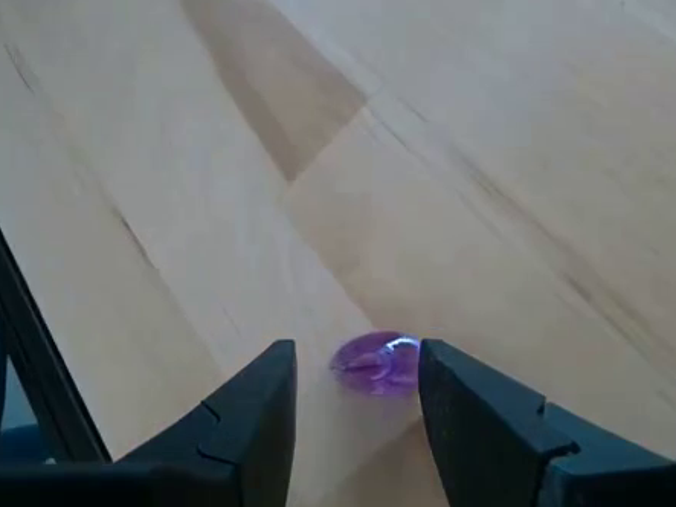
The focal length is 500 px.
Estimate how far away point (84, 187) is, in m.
0.177
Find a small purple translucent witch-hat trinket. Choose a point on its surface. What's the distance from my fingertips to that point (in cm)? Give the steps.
Where the fingertips would meet: pixel (364, 360), depth ≈ 10.9 cm
Small purple translucent witch-hat trinket: pixel (374, 364), depth ≈ 12.1 cm
Ahead = object depth - fingertip depth = 12.1 - 10.9 = 1.2 cm
Right of the fingertips ≈ 0.4 cm
Down from the fingertips ≈ 0.3 cm
Distance = √(ahead² + right² + down²) = √(1.2² + 0.4² + 0.3²) = 1.3 cm
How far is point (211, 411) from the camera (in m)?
0.071
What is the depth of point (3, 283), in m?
0.193
